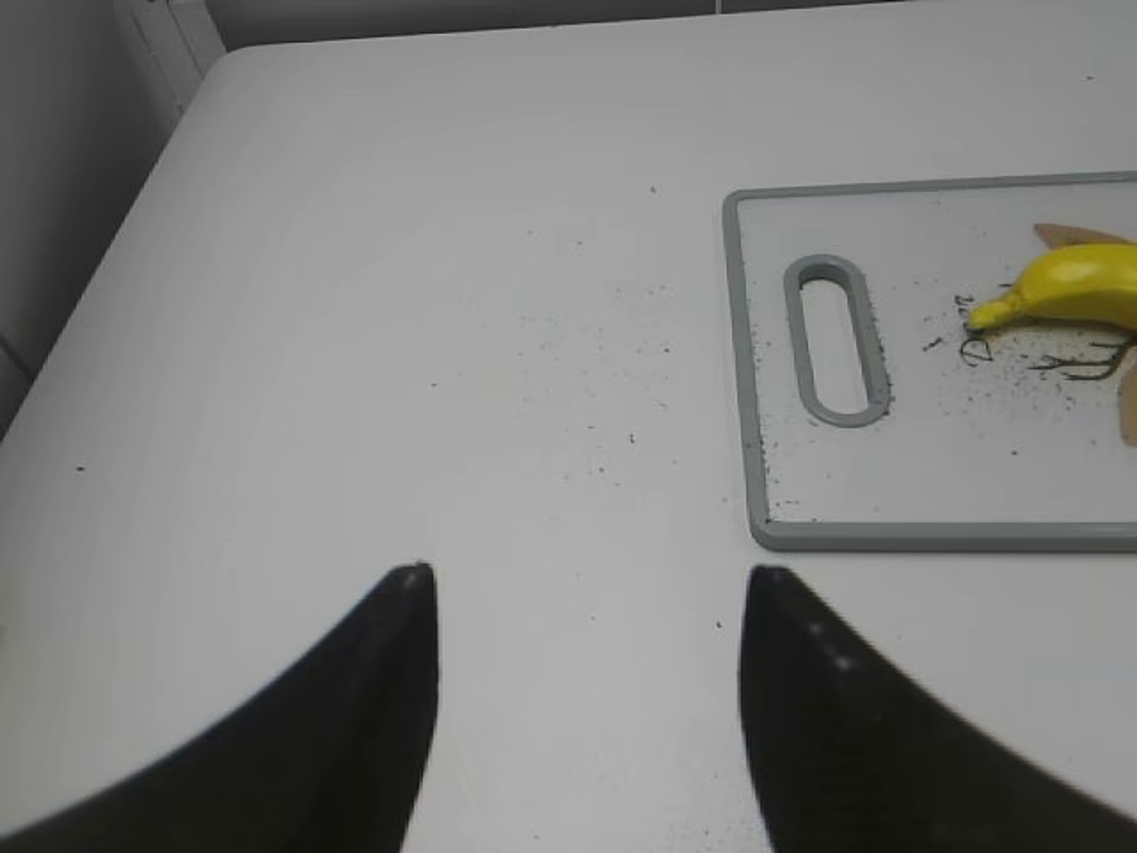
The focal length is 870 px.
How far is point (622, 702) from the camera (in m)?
0.335
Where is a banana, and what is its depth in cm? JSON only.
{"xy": [1084, 283], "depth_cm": 40.0}
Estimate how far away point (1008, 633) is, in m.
0.337
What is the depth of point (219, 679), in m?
0.358
